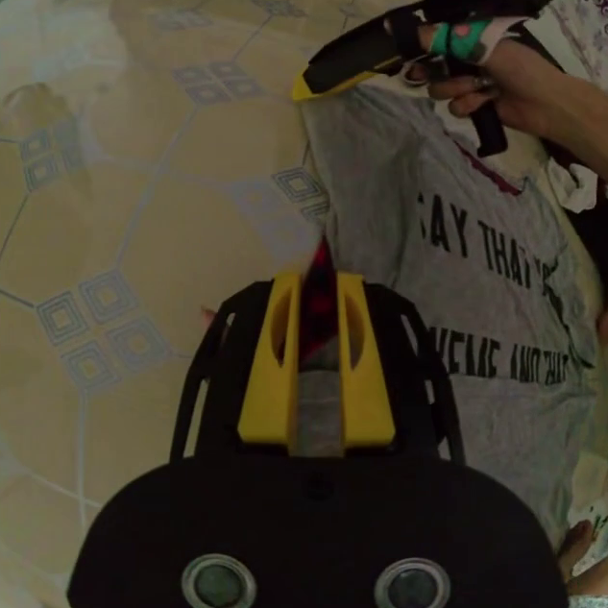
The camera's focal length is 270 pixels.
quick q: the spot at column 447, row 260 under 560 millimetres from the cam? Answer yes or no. Yes.
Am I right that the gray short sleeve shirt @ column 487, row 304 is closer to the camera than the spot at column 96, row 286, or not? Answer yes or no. No.
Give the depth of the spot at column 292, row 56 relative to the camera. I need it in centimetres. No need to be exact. About 23 centimetres.
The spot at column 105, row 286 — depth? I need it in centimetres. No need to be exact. About 15 centimetres.
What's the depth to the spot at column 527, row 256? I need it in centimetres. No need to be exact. About 28 centimetres.
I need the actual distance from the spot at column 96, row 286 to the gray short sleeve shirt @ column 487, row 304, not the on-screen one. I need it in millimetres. About 333 millimetres.
